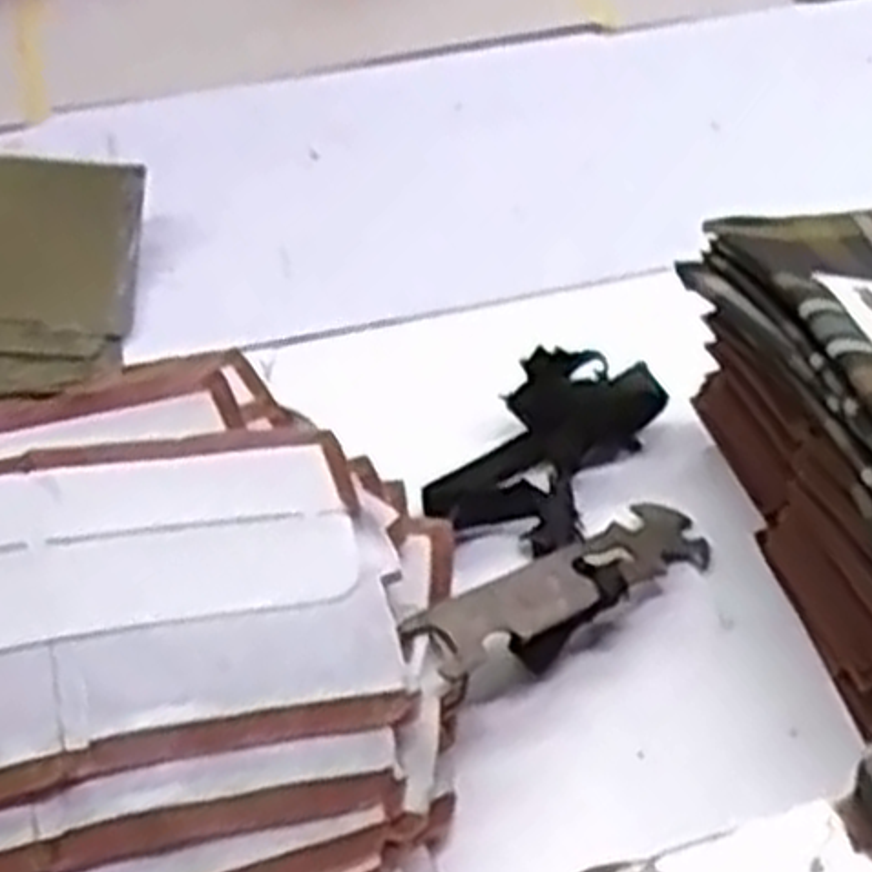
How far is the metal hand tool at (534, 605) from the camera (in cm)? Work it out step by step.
Edges: (438, 670), (703, 538)
Physical span parallel to the image plane ≈ 11.1 cm
Apparent span = √((703 − 438)² + (670 − 538)²) = 296 px
Focal length ≈ 1380 px
Distance from the camera = focal length × physical span ÷ apparent span = 1380 × 11.1 ÷ 296 = 51.8 cm
